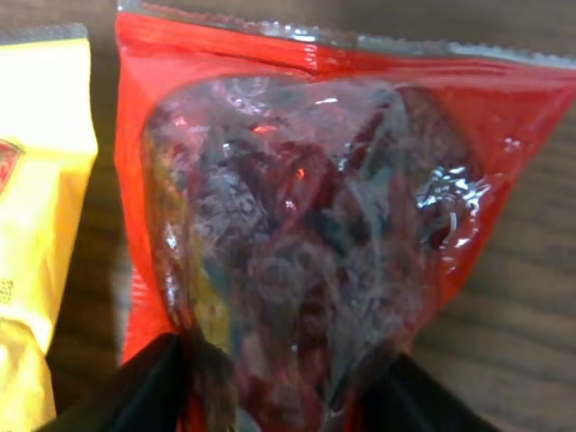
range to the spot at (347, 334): 0.08 m.
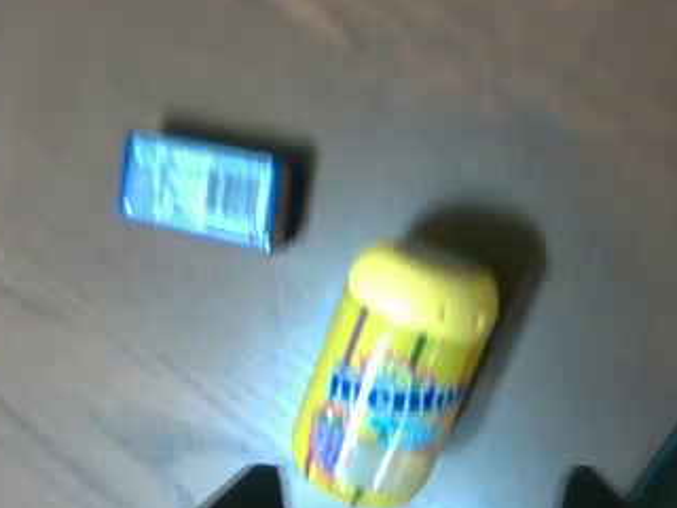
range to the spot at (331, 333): 0.26 m.
